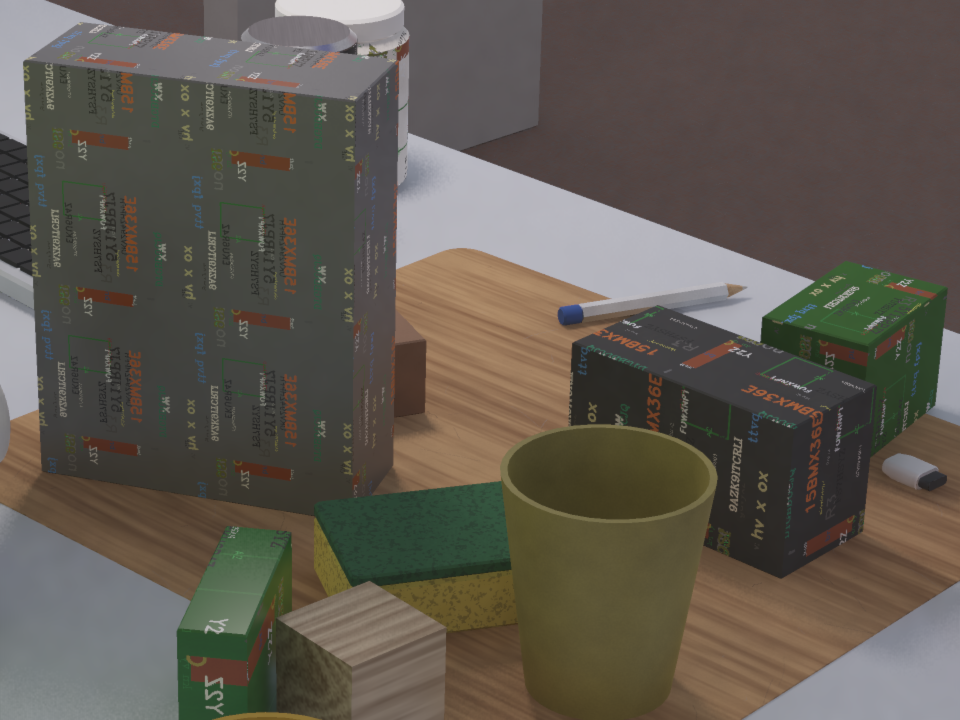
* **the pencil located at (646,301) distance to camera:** 1.48 m
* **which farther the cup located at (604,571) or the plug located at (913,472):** the plug
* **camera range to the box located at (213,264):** 1.22 m
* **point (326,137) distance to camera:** 1.18 m
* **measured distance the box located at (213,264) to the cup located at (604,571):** 0.26 m
